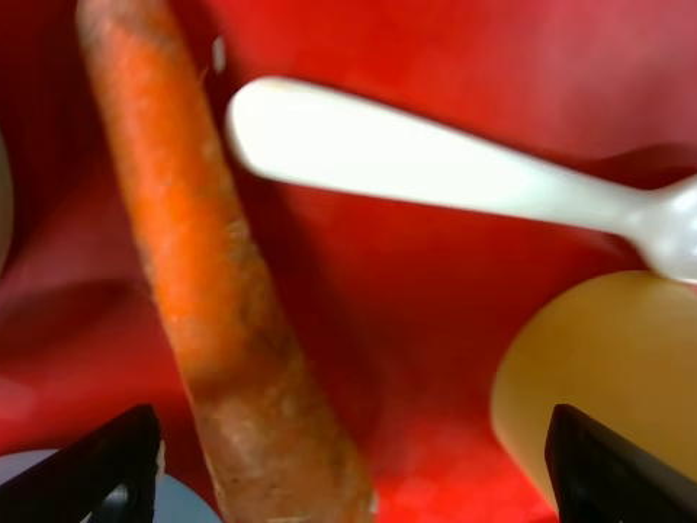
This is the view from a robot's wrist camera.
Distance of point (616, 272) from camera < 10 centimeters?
No.

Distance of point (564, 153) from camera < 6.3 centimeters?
No.

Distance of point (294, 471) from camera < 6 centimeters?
No.

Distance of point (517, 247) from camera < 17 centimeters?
Yes.

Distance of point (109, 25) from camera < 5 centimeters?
No.

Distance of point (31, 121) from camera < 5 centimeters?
No.

